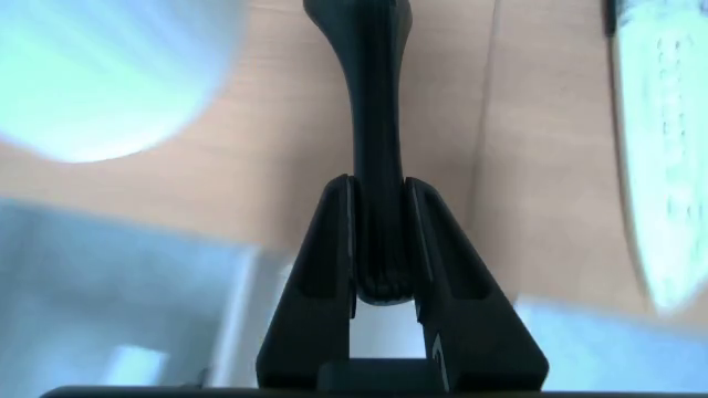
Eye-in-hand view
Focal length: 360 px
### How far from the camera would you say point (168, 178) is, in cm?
20.9 centimeters

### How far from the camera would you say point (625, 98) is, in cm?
17.3 centimeters

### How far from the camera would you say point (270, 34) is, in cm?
23.1 centimeters

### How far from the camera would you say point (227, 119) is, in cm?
21.6 centimeters

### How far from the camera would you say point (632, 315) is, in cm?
17.3 centimeters

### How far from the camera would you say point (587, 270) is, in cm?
17.3 centimeters

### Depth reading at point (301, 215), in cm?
19.6 centimeters

